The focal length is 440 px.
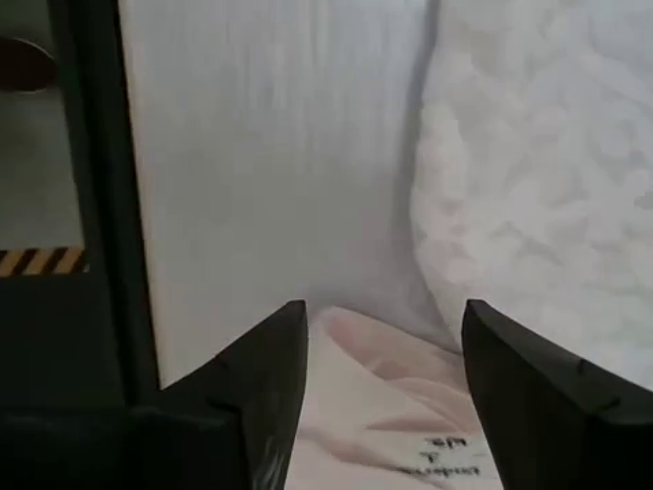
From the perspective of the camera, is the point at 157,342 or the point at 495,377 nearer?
the point at 495,377

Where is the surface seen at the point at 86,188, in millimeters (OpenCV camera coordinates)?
(-84, -20, 157)

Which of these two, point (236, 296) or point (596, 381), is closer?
point (596, 381)

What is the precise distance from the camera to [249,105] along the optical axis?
14.6 cm

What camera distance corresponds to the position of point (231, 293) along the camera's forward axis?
161 mm

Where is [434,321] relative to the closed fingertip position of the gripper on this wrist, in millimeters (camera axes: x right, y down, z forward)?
(26, 11, 58)

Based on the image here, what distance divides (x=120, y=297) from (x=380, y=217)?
102 mm

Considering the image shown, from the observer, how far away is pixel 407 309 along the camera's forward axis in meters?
0.17

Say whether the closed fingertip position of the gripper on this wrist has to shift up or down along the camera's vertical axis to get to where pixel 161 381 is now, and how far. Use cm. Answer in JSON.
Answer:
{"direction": "down", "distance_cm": 3.4}

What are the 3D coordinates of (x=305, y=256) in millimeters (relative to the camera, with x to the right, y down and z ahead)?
(-7, 4, 159)

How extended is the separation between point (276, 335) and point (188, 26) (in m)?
0.11

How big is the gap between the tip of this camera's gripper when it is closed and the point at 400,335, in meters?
0.06

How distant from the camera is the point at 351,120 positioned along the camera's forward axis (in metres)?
0.15

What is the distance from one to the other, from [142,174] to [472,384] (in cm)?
12.2

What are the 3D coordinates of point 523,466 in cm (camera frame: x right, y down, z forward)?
(3.4, 3.8, 7.3)

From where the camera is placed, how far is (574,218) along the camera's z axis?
0.16 meters

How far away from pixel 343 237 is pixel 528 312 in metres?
0.08

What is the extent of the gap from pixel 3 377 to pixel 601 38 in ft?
0.84

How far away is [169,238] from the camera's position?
155 mm

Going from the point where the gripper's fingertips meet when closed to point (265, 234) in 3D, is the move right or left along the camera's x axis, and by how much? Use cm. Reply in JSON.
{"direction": "left", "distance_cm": 3.7}

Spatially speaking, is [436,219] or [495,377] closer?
[495,377]

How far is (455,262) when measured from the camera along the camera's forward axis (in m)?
0.16

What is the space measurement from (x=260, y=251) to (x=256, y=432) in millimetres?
98

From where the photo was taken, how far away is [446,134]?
0.15 m

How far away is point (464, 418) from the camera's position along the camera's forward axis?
160 millimetres
